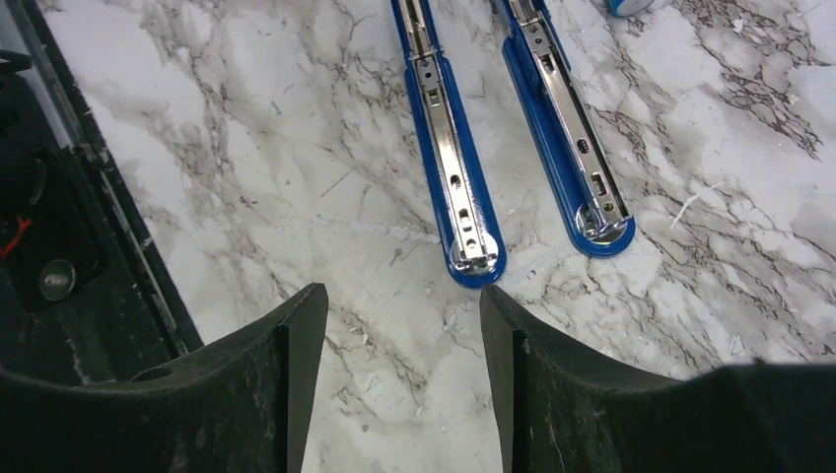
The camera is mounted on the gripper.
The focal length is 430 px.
[request] How far forward is the thin white scrap at [692, 199], measured from the fingertips along where the gripper points?
[reply] 3.8 inches
[request] Quick one: is the thin white scrap at [692, 199] leftward of the tool tip?
[reply] No
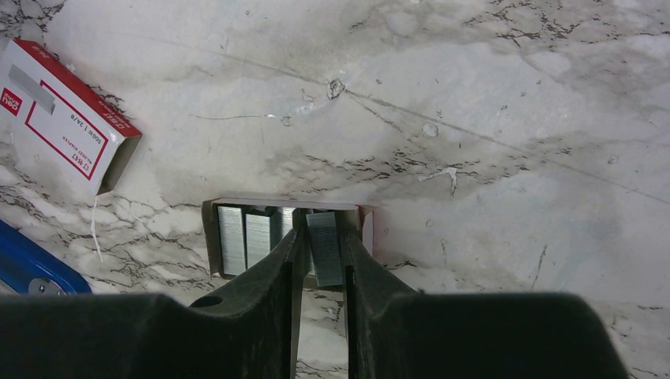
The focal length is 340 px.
[request] How far forward is the small carton at [84, 134], measured from the fingertips along where the gripper points?
[reply] 1.6 inches
[request] Quick one: is the small carton at [84, 134] leftward of the tool tip?
[reply] Yes
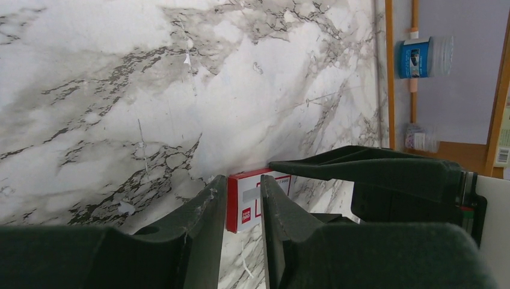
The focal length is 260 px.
[request] How far forward is the box at [243, 183], measured from the fingertips along where the gripper points?
[reply] 0.6 inches
